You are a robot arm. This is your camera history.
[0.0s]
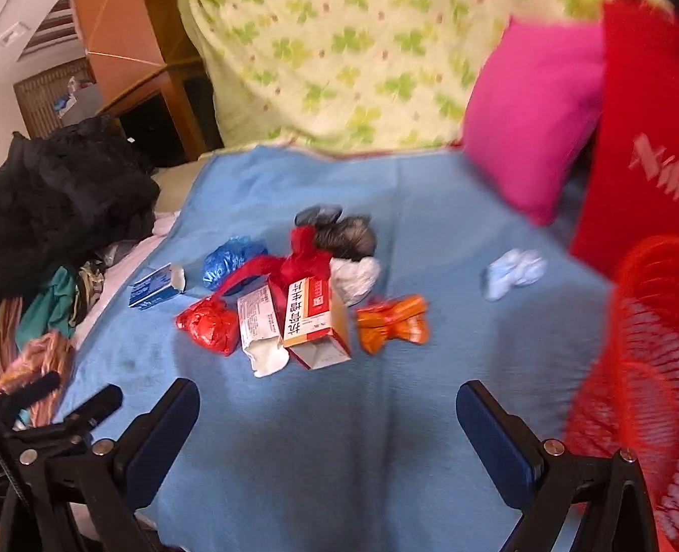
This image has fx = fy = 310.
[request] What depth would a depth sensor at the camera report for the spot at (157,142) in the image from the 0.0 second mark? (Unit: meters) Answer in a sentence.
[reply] Relative to the camera, the spot at (157,142) in the image from the 0.0 second mark sits at a depth of 0.931 m.
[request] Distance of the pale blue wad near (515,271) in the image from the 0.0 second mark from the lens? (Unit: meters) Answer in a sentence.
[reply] The pale blue wad near (515,271) in the image from the 0.0 second mark lies at roughly 0.292 m from the camera.
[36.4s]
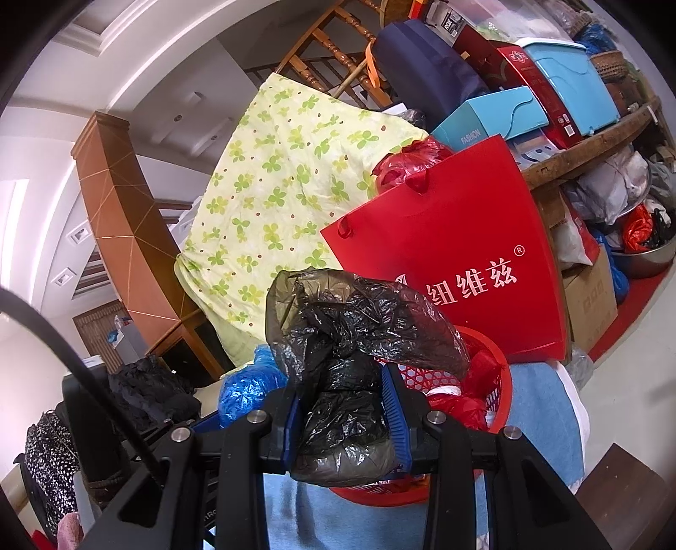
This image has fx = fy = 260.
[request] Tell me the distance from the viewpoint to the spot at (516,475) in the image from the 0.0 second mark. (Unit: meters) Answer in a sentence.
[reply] In camera coordinates, the spot at (516,475) in the image from the 0.0 second mark has a depth of 0.060 m.
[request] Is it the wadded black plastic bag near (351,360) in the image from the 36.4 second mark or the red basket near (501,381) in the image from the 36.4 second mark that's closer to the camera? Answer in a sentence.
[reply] Of the wadded black plastic bag near (351,360) in the image from the 36.4 second mark and the red basket near (501,381) in the image from the 36.4 second mark, the lower depth value goes to the wadded black plastic bag.
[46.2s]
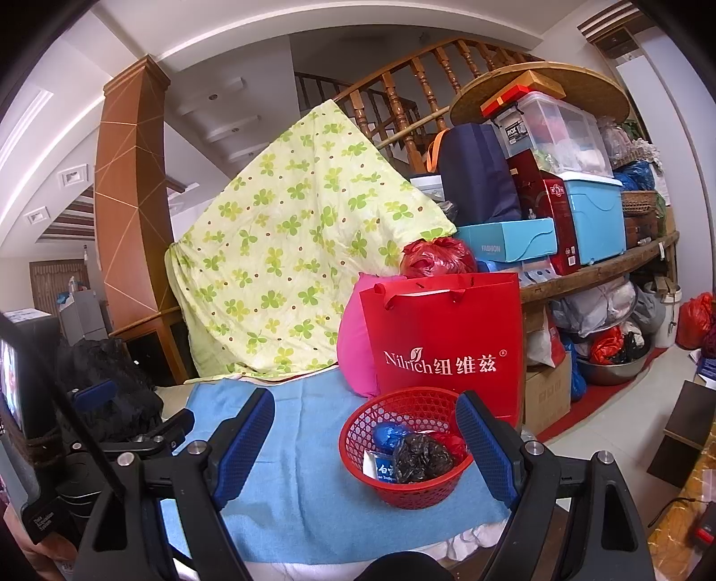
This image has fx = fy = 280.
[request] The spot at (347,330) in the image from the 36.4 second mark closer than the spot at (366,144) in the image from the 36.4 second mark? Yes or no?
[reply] Yes.
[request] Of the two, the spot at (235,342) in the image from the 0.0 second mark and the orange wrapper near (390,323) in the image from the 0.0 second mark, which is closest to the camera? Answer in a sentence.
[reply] Of the spot at (235,342) in the image from the 0.0 second mark and the orange wrapper near (390,323) in the image from the 0.0 second mark, the camera is closer to the orange wrapper near (390,323) in the image from the 0.0 second mark.
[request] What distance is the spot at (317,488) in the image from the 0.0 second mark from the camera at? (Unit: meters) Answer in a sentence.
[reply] Seen from the camera, the spot at (317,488) in the image from the 0.0 second mark lies at a depth of 0.193 m.
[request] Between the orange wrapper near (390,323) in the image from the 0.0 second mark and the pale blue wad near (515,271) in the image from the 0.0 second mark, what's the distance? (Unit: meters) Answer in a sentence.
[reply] The orange wrapper near (390,323) in the image from the 0.0 second mark and the pale blue wad near (515,271) in the image from the 0.0 second mark sit about 0.149 m from each other.
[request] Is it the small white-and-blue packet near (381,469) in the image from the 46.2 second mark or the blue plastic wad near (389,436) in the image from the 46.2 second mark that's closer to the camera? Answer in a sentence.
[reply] For the small white-and-blue packet near (381,469) in the image from the 46.2 second mark versus the blue plastic wad near (389,436) in the image from the 46.2 second mark, closer to the camera is the small white-and-blue packet.
